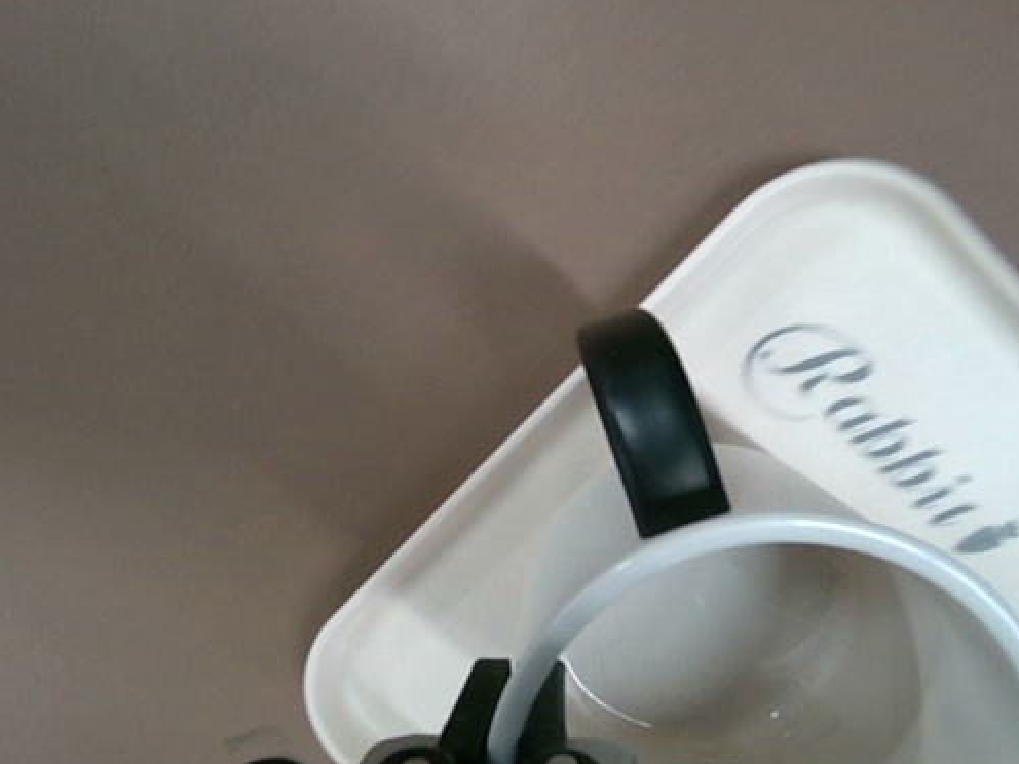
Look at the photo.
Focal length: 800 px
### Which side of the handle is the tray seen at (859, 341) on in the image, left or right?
right

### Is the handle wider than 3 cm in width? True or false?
false

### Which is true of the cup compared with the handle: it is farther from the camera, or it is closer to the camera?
farther

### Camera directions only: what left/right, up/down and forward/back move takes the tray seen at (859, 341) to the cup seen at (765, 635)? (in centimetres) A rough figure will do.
2 left, 8 down, 1 forward

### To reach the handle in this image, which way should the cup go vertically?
up

